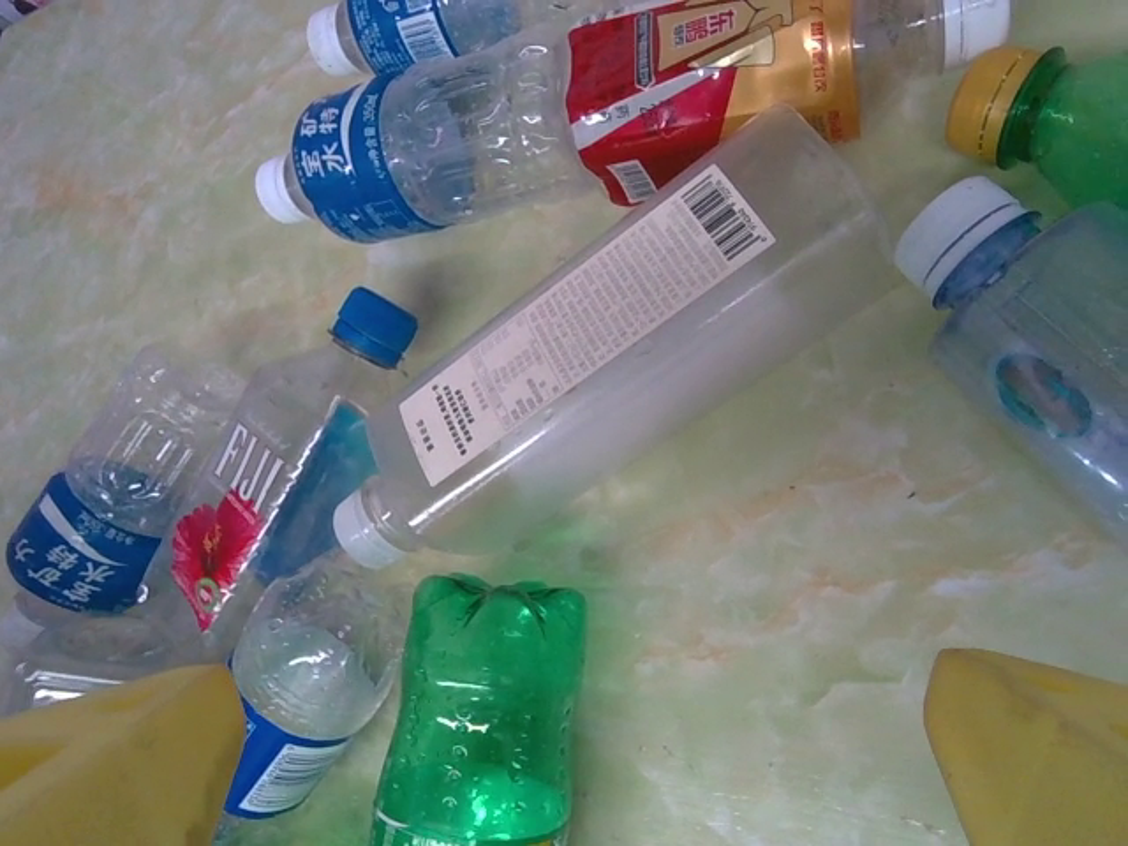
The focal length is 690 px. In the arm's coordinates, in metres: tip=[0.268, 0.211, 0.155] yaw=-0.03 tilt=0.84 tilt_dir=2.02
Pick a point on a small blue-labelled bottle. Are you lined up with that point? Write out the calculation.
Small blue-labelled bottle: at (291, 705)
Spot straight below the gripper: (787, 653)
Gap right in the picture ≈ -0.155 m
Gap up in the picture ≈ -0.016 m
Picture right, in the arm's axes = (cos(yaw), sin(yaw)) = (cos(-0.03), sin(-0.03)) = (1.000, -0.030)
Picture up, in the arm's axes = (-sin(yaw), cos(yaw)) = (0.030, 1.000)
Move = gap right * picture right + gap up * picture up = -0.155 * (1.000, -0.030) + (-0.016) * (0.030, 1.000) = (-0.155, -0.011) m
Target = tip + move = (0.268, 0.211) + (-0.155, -0.011) = (0.113, 0.200) m
Distance to move = sqrt((-0.155)^2 + (-0.011)^2) = 0.155 m
Lined up (within 0.02 m)? 0.155 >= 0.02, so no
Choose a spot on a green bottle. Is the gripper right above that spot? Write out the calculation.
Green bottle: at (480, 705)
Spot straight below the gripper: (787, 653)
Gap right in the picture ≈ -0.078 m
Gap up in the picture ≈ -0.013 m
Picture right, in the arm's axes = (cos(yaw), sin(yaw)) = (cos(-0.03), sin(-0.03)) = (1.000, -0.030)
Picture up, in the arm's axes = (-sin(yaw), cos(yaw)) = (0.030, 1.000)
Move = gap right * picture right + gap up * picture up = -0.078 * (1.000, -0.030) + (-0.013) * (0.030, 1.000) = (-0.078, -0.011) m
Target = tip + move = (0.268, 0.211) + (-0.078, -0.011) = (0.190, 0.200) m
Distance to move = sqrt((-0.078)^2 + (-0.011)^2) = 0.079 m
Lined up (within 0.02 m)? 0.079 >= 0.02, so no
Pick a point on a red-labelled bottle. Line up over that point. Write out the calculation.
Red-labelled bottle: at (705, 80)
Spot straight below the gripper: (787, 653)
Gap right in the picture ≈ 0.004 m
Gap up in the picture ≈ 0.169 m
Picture right, in the arm's axes = (cos(yaw), sin(yaw)) = (cos(-0.03), sin(-0.03)) = (1.000, -0.030)
Picture up, in the arm's axes = (-sin(yaw), cos(yaw)) = (0.030, 1.000)
Move = gap right * picture right + gap up * picture up = 0.004 * (1.000, -0.030) + 0.169 * (0.030, 1.000) = (0.009, 0.169) m
Target = tip + move = (0.268, 0.211) + (0.009, 0.169) = (0.277, 0.380) m
Distance to move = sqrt(0.009^2 + 0.169^2) = 0.169 m
Lined up already (within 0.02 m)? 0.169 >= 0.02, so no
